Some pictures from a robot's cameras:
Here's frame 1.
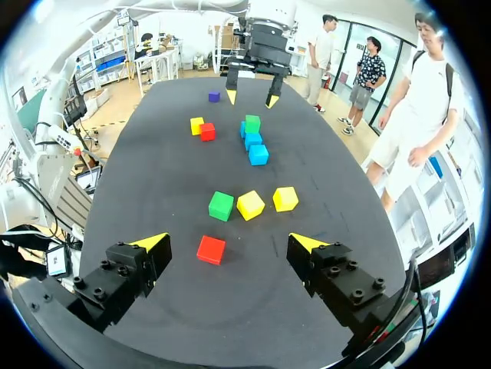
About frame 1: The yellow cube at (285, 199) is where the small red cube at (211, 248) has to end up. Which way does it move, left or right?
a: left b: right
b
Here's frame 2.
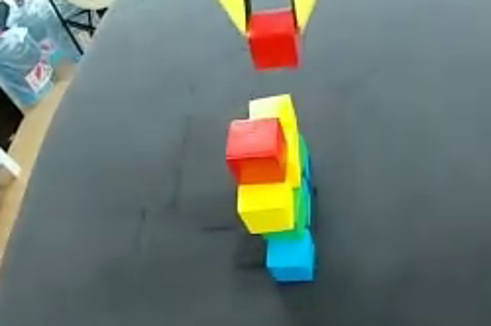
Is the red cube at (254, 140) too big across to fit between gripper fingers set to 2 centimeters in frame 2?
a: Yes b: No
a
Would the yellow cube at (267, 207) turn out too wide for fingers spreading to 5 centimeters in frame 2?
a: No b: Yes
a
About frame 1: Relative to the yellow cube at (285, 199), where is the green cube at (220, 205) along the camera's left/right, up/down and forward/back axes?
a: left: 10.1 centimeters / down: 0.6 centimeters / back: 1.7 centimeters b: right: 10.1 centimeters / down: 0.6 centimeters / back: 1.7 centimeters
a
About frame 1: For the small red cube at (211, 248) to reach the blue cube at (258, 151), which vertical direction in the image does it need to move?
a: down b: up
b
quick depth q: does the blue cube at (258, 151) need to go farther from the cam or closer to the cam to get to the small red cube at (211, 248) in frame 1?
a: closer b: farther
a
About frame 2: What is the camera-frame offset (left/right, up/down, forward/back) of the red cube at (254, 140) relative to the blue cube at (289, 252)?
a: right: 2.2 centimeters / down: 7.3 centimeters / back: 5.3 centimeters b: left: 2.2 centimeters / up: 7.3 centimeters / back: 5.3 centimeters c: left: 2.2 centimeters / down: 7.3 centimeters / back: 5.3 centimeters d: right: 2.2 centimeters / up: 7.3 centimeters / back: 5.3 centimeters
b
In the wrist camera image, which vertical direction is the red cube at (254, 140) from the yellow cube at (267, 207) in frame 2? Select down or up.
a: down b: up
b
